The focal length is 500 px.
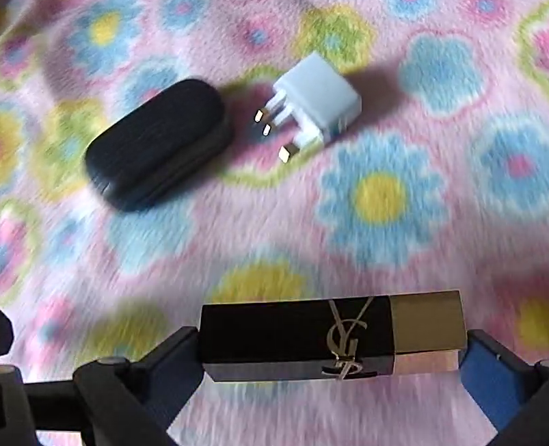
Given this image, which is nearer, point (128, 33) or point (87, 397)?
point (87, 397)

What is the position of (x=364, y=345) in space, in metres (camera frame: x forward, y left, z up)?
(0.124, -0.022, -0.031)

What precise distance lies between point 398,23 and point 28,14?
0.900ft

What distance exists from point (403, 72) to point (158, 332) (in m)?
0.182

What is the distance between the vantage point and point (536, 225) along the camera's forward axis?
200 millimetres

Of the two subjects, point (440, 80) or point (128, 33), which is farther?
point (128, 33)

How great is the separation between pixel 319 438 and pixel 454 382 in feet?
0.174

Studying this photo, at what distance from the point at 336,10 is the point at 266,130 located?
0.095 m

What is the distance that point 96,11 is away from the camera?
1.081ft

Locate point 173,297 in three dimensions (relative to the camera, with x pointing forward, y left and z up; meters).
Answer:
(0.224, 0.046, -0.033)

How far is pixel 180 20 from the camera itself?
0.304 metres

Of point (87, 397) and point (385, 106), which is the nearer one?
point (87, 397)

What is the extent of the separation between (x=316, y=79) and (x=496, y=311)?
0.135 metres

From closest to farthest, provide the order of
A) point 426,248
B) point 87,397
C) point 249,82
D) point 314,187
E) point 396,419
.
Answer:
point 87,397, point 396,419, point 426,248, point 314,187, point 249,82

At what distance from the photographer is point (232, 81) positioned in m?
0.289

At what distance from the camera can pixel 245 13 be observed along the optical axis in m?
0.299

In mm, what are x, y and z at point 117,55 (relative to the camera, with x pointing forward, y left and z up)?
(317, 107, 110)

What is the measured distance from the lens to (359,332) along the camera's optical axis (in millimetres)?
126

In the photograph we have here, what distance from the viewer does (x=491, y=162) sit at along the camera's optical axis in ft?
0.736

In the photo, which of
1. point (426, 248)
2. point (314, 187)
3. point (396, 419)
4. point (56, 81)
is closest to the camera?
point (396, 419)

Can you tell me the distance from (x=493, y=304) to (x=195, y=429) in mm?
126

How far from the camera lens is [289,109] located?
0.838ft

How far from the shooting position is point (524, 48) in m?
0.241
